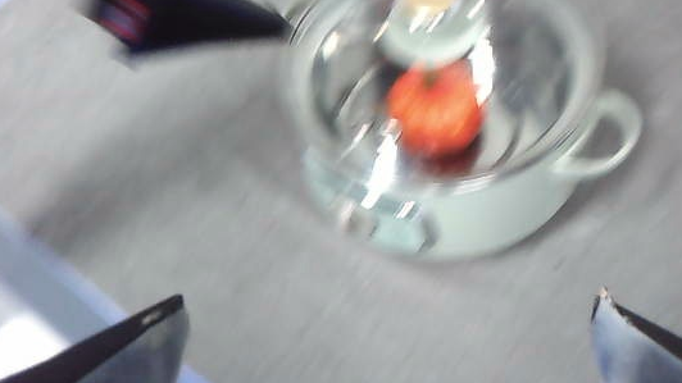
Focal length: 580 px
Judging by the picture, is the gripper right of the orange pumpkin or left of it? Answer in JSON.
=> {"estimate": "left"}
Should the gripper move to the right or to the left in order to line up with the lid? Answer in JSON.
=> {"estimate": "right"}
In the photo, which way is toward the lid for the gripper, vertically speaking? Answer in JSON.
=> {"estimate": "up"}
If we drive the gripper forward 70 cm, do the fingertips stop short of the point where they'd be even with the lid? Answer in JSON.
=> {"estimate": false}
